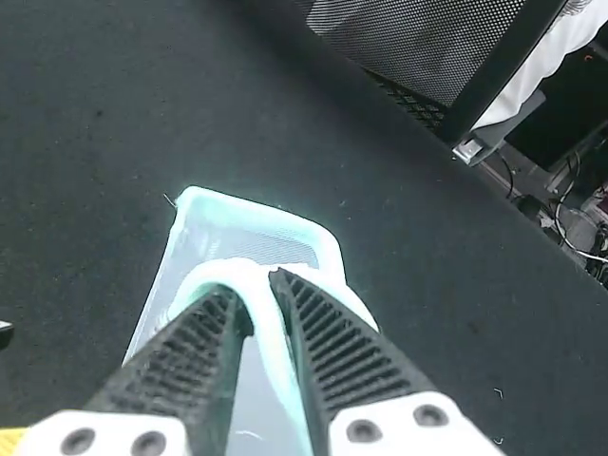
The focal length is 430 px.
Depth reading at the spot at (x=30, y=130)?
a: 0.350 m
b: 0.636 m
a
With the spot at (x=459, y=256) as zero, what's the depth of the spot at (x=510, y=62)?
a: 0.086 m
b: 0.059 m
c: 0.126 m
c
Which has the larger depth value, the spot at (x=220, y=343) or the spot at (x=161, y=188)?
a: the spot at (x=220, y=343)
b: the spot at (x=161, y=188)
b
What is the distance between the camera and the spot at (x=56, y=329)?
a: 0.549 m
b: 0.278 m
c: 0.391 m
b
is the spot at (x=461, y=170) closer than 0.2 m to the camera
a: No
b: Yes
a
Please compute the straight-line distance between the spot at (x=220, y=343) and the spot at (x=56, y=329).
a: 0.148 m
b: 0.226 m
c: 0.526 m
d: 0.345 m
b
